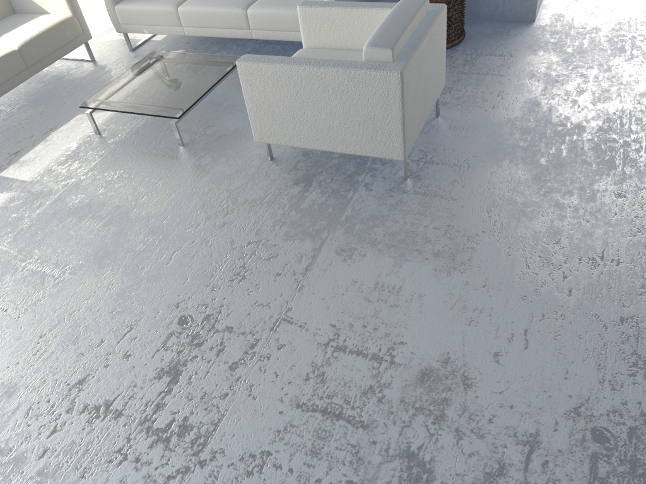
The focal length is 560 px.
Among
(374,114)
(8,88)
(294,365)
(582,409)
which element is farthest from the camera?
(8,88)

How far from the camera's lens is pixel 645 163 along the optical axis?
2585 mm

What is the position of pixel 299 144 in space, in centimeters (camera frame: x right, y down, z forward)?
(-11, -48, 275)

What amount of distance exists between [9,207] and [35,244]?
427 mm

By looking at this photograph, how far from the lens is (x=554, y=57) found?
3.45 meters

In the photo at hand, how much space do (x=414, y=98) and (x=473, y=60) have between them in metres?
1.28

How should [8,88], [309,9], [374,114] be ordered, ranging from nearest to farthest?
[374,114] < [309,9] < [8,88]

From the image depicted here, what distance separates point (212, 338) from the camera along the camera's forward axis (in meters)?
2.14

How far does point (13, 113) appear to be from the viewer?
3841 mm

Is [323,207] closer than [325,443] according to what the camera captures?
No

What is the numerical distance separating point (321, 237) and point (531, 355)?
101 centimetres

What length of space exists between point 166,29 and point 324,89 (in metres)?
2.19

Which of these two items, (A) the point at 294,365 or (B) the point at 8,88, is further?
(B) the point at 8,88

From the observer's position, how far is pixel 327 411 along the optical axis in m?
1.85

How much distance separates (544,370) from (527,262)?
0.51 m

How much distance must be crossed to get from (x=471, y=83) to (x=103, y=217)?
2.22m

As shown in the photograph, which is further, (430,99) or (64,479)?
(430,99)

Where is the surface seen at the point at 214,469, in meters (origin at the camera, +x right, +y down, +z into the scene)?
(-0.34, 0.71, 1.75)

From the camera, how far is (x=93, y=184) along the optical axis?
3051 mm

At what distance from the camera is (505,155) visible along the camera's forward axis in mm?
2765

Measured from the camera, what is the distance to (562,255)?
7.31ft

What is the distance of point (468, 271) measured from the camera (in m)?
2.23

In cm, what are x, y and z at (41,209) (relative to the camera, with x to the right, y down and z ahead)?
(-147, -17, 294)
